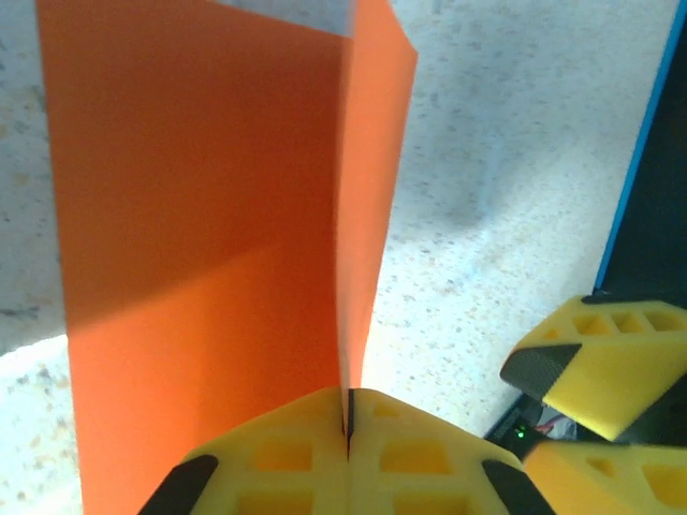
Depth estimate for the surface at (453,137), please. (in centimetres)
The camera is 18.5 centimetres from the surface at (453,137).
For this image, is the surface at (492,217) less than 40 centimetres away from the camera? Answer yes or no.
yes
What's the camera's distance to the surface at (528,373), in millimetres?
Close to 143 millimetres.
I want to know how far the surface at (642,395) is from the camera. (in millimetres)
143 millimetres.
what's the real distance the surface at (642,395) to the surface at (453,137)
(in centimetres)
Approximately 12.2 centimetres.
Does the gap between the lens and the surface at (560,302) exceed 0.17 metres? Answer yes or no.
yes
